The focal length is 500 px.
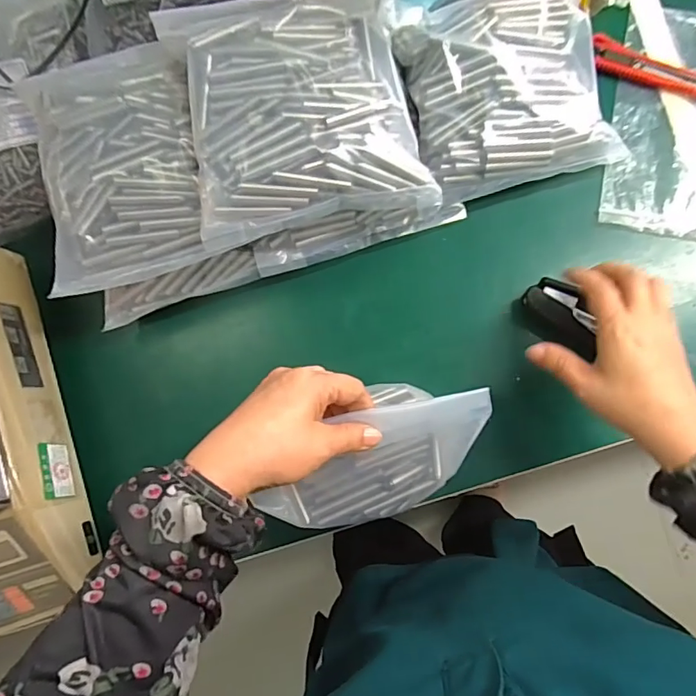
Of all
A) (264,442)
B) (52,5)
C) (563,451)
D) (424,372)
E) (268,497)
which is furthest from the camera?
(52,5)

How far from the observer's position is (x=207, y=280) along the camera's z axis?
469 millimetres

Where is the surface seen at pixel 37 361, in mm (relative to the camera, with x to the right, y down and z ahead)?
(-274, 15, 477)

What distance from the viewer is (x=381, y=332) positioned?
1.571ft

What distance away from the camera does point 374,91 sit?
40.5 centimetres

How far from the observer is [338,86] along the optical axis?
0.404 metres

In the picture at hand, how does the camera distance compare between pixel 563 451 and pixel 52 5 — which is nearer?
pixel 563 451

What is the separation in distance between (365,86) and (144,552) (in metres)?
0.359

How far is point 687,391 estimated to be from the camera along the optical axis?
0.296m

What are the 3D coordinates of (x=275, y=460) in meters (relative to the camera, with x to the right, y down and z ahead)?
(-0.038, 0.061, 0.269)

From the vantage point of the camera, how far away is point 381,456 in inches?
13.99

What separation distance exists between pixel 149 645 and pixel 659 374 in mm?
322

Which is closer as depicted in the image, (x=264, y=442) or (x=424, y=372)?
(x=264, y=442)

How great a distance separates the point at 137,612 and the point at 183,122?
351 millimetres

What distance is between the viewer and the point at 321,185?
395 millimetres

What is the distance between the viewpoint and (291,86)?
0.396 metres

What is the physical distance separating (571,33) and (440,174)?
155 millimetres

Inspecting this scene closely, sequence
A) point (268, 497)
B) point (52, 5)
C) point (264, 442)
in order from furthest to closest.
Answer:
point (52, 5) → point (268, 497) → point (264, 442)

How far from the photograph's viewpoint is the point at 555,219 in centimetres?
44.4

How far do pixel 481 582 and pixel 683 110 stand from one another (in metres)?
0.437

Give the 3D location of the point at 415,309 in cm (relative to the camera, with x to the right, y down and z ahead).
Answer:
(6.5, -3.4, 46.9)

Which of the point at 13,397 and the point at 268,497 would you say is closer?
the point at 268,497

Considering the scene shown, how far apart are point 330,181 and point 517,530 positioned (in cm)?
34.9
